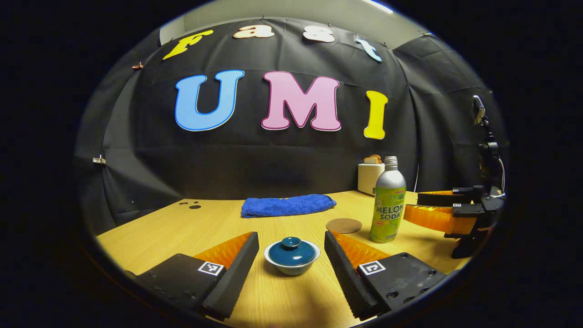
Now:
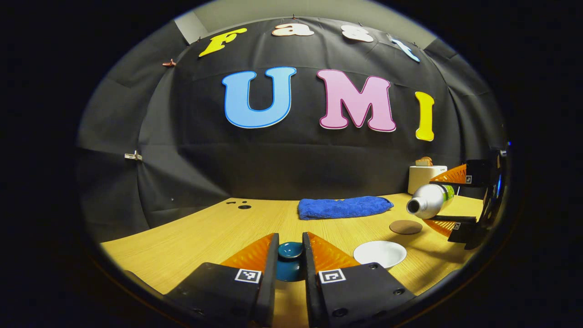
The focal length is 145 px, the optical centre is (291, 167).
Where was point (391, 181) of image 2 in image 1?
[339, 179]
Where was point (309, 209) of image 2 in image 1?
[250, 207]
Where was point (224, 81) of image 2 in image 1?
[177, 85]
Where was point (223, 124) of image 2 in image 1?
[174, 127]
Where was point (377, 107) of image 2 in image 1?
[321, 107]
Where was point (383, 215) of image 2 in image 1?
[324, 213]
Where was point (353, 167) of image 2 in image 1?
[296, 166]
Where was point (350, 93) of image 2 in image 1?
[295, 94]
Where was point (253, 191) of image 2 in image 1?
[203, 191]
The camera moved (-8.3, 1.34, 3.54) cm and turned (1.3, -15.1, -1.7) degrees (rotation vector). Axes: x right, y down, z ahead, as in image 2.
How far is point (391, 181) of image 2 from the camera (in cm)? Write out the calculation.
In image 1: (339, 179)
Lens distortion: too large to triangulate
Depth by eye ~ 62.8 cm
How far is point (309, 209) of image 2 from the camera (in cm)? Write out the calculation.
In image 1: (250, 207)
Lens distortion: too large to triangulate
Depth by eye ~ 47.4 cm
